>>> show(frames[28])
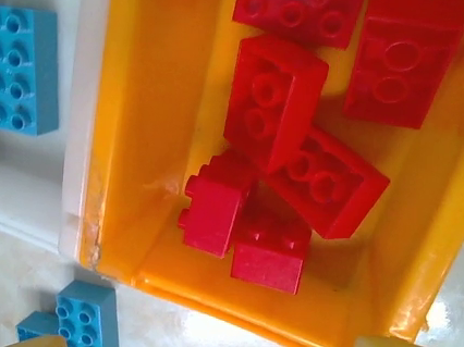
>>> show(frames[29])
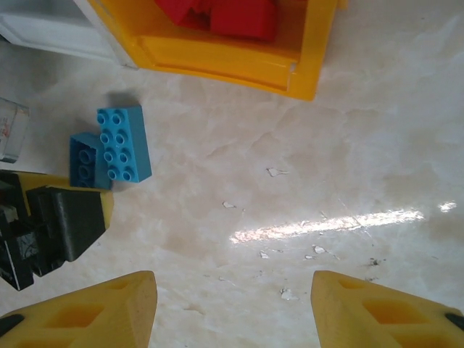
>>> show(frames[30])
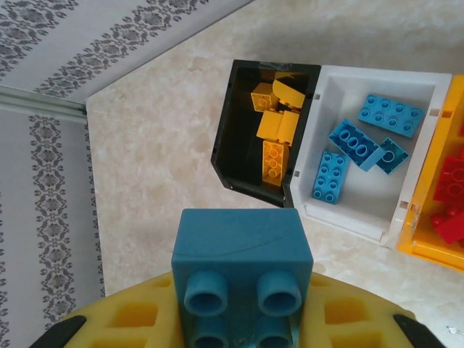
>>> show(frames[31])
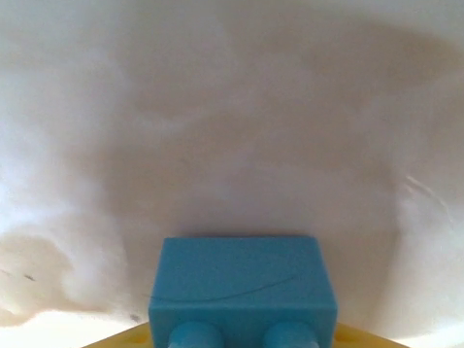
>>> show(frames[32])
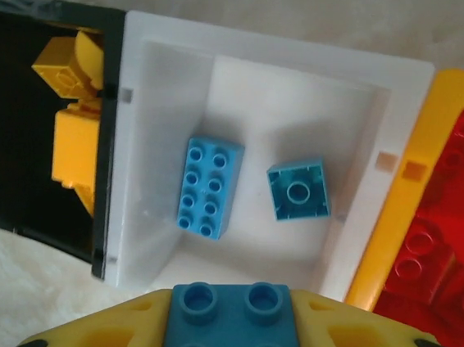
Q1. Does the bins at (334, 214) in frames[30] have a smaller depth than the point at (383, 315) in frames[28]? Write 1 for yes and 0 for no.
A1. 0

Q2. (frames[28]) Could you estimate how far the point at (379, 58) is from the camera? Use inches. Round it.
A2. 6

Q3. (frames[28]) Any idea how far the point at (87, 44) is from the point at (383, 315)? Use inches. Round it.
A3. 5

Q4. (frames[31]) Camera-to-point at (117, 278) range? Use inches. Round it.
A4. 3

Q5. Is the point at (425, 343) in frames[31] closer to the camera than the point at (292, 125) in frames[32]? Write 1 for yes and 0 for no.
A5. 1

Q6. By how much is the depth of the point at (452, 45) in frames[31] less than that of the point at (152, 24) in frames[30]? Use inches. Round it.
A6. 17

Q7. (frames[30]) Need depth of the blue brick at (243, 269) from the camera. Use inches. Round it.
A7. 3

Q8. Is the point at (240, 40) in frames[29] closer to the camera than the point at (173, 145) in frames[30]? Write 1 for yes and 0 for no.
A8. 1

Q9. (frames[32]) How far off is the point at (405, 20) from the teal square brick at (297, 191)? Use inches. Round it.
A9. 4

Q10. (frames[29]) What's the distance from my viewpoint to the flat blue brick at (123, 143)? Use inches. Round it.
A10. 9

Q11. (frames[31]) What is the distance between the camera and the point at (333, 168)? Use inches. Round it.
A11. 3

